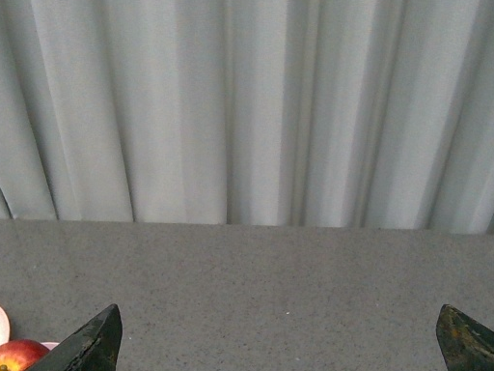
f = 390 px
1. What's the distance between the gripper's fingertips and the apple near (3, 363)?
Approx. 300 millimetres
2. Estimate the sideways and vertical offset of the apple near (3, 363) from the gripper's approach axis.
200 millimetres to the left; 179 millimetres down
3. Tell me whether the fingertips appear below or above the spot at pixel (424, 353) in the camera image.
Above
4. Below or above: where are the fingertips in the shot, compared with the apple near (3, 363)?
Above
